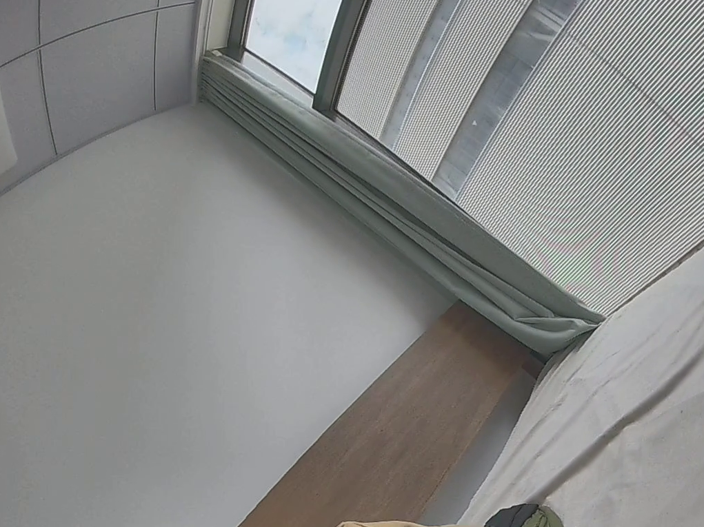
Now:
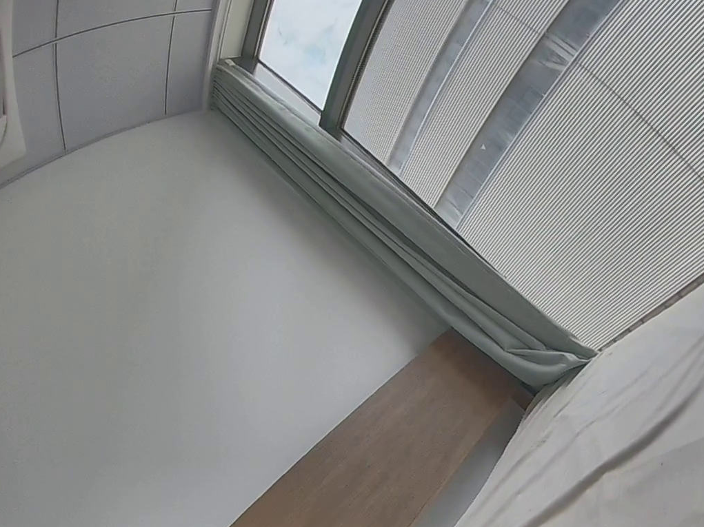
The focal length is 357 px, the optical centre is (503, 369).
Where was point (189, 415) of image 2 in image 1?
[205, 403]
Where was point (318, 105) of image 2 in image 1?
[309, 88]
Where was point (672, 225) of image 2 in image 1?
[675, 186]
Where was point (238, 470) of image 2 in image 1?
[259, 453]
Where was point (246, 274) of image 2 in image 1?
[251, 260]
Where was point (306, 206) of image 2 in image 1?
[305, 189]
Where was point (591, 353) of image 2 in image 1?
[599, 318]
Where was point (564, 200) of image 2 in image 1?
[566, 166]
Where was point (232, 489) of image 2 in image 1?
[254, 472]
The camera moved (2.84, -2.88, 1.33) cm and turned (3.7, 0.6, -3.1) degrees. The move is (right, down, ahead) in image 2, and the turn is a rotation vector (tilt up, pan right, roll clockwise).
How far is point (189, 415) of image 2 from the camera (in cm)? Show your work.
Same point in image 1: (205, 403)
Lens distortion: too large to triangulate
Depth by eye ~ 87.0 cm
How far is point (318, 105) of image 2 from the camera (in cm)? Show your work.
Same point in image 1: (309, 88)
Lens distortion: too large to triangulate
Depth by eye ~ 145.1 cm
